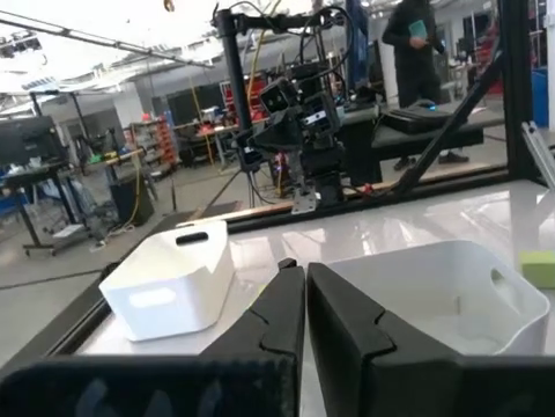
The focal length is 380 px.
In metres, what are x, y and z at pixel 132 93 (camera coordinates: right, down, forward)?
(-1.819, -1.441, 4.654)

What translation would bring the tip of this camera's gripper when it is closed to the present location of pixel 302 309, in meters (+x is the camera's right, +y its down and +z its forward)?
(-0.003, 0.000, -0.035)

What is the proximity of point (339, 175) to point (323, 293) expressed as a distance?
643 millimetres

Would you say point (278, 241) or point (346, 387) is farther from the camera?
point (278, 241)

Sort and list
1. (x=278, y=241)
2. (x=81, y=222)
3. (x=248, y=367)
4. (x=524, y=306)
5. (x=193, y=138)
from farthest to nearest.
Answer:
1. (x=193, y=138)
2. (x=81, y=222)
3. (x=278, y=241)
4. (x=524, y=306)
5. (x=248, y=367)

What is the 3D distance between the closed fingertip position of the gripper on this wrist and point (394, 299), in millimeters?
298

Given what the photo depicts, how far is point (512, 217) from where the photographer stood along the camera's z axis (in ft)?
1.62

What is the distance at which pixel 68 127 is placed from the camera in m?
4.52

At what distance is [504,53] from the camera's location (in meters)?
0.65

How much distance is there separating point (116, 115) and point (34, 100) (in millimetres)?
922

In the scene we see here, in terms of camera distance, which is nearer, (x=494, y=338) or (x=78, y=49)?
(x=494, y=338)

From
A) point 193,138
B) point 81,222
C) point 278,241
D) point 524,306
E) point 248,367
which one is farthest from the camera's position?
point 193,138

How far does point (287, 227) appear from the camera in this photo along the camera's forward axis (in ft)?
2.08

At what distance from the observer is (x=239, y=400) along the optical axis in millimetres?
36

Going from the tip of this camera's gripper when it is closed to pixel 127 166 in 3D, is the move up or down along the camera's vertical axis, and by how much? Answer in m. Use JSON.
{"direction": "up", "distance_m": 0.510}

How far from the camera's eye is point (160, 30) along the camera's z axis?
4.34 meters

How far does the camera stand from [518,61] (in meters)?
0.65

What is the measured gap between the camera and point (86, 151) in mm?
4238

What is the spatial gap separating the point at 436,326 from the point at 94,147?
462.1cm

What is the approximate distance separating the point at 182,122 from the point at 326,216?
441.8cm

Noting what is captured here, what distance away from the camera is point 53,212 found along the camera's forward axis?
13.429ft

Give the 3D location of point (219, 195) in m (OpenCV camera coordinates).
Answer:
(-0.553, -0.125, 3.538)

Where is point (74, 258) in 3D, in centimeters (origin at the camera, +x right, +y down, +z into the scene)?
(-173.5, 43.0, 315.1)

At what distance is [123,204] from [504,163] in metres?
3.54

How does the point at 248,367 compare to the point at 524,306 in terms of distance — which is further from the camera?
the point at 524,306

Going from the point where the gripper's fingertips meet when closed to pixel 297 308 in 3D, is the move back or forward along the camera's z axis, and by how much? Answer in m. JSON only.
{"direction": "back", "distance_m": 0.035}

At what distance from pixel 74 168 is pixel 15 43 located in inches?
68.44
